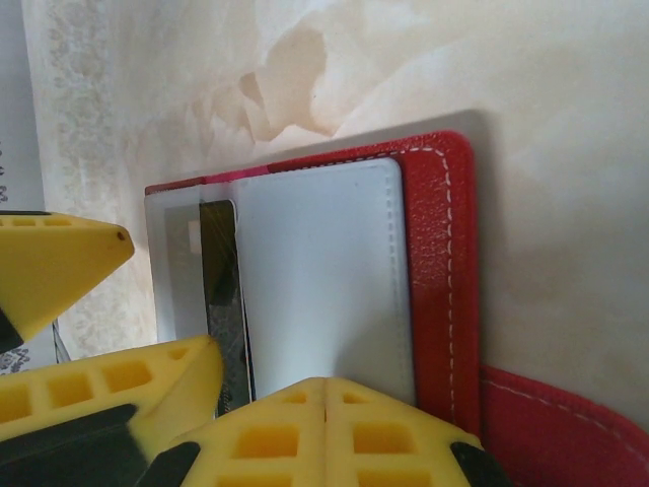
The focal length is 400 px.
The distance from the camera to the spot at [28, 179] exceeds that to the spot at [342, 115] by 43.6 cm.
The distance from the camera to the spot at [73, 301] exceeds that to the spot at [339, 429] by 11.3 cm.
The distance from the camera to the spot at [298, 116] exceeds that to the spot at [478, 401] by 3.2 cm.
